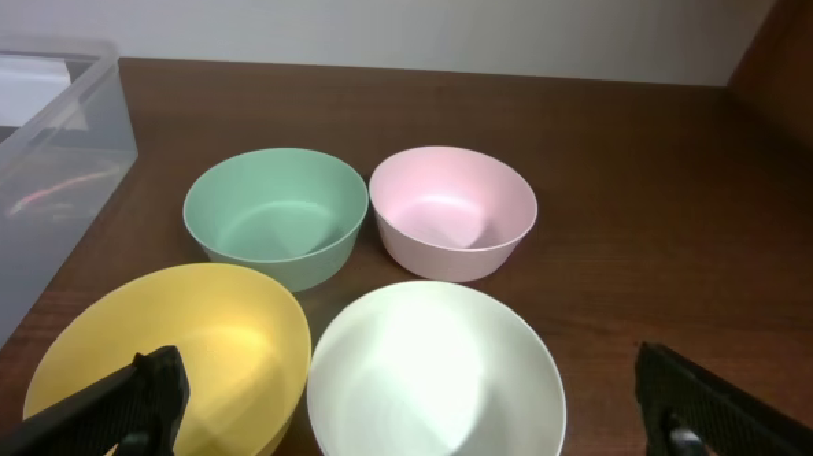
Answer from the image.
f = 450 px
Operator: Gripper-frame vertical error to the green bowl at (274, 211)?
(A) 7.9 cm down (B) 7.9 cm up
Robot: (A)
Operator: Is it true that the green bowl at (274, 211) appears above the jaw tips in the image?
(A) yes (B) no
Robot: (A)
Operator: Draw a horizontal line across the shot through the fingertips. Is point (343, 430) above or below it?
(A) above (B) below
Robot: (B)
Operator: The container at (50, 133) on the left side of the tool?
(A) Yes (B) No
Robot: (A)
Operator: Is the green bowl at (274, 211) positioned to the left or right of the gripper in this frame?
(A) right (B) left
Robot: (B)
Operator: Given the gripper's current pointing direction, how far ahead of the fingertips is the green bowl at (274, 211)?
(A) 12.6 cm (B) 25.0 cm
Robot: (B)
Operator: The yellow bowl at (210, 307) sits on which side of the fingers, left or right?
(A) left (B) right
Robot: (A)
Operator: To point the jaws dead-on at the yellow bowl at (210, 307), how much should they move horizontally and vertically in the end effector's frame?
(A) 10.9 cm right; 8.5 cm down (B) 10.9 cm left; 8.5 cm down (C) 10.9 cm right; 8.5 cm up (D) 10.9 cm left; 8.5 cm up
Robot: (B)
